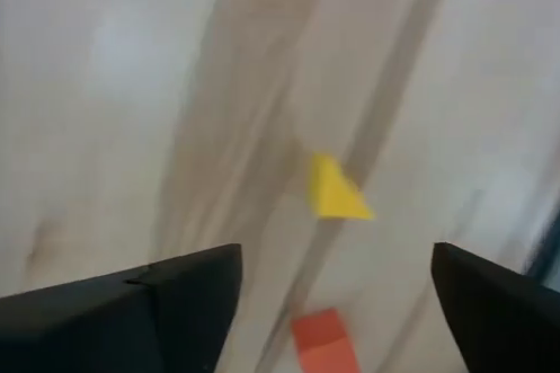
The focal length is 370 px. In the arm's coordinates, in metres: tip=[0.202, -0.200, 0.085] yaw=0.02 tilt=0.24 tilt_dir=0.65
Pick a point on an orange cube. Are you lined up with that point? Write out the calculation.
Orange cube: pixel (323, 351)
Going straight down, the gripper lands at: (290, 195)
Error right in the picture ≈ 0.013 m
Error up in the picture ≈ -0.080 m
Picture right, in the arm's axes = (cos(yaw), sin(yaw)) = (cos(0.02), sin(0.02)) = (1.000, 0.020)
Picture up, in the arm's axes = (-sin(yaw), cos(yaw)) = (-0.020, 1.000)
Move = error right × picture right + error up × picture up = 0.013 × (1.000, 0.020) + (-0.080) × (-0.020, 1.000) = (0.015, -0.080) m
Target = tip + move = (0.202, -0.200) + (0.015, -0.080) = (0.217, -0.280) m
Length of the move = √(0.015² + (-0.080)²) = 0.081 m
Lined up (within 0.02 m)? 0.081 ≥ 0.02, so no
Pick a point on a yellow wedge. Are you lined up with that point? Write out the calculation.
Yellow wedge: pixel (336, 191)
Going straight down, the gripper lands at: (290, 195)
Error right in the picture ≈ 0.018 m
Error up in the picture ≈ 0.008 m
Picture right, in the arm's axes = (cos(yaw), sin(yaw)) = (cos(0.02), sin(0.02)) = (1.000, 0.020)
Picture up, in the arm's axes = (-sin(yaw), cos(yaw)) = (-0.020, 1.000)
Move = error right × picture right + error up × picture up = 0.018 × (1.000, 0.020) + 0.008 × (-0.020, 1.000) = (0.018, 0.008) m
Target = tip + move = (0.202, -0.200) + (0.018, 0.008) = (0.220, -0.192) m
Length of the move = √(0.018² + 0.008²) = 0.01970 m
Lined up (within 0.02 m)? 0.01970 < 0.02, so yes
